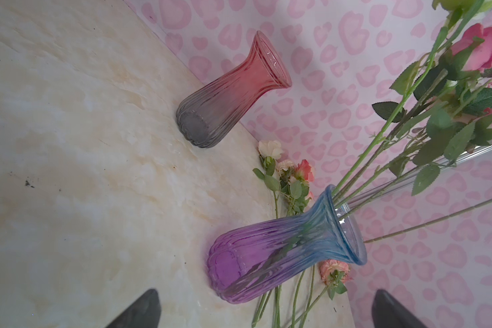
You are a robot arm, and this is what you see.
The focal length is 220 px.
Which way is the empty red-to-grey vase near (229, 95) from the hand, and how far along each of the hand's axes?
A) right by 56 mm, then up by 26 mm, then forward by 355 mm
B) right by 56 mm, then down by 26 mm, then forward by 355 mm
C) left by 56 mm, then down by 26 mm, then forward by 355 mm
D) left by 56 mm, then up by 26 mm, then forward by 355 mm
Answer: D
In the photo, does the purple-blue vase near (281, 251) appear to the left of the hand?
A) Yes
B) No
Answer: B
Compute the distance along the gripper's forward axis from the finger tips to the purple-blue vase near (281, 251).
A) 77 mm
B) 168 mm
Answer: B
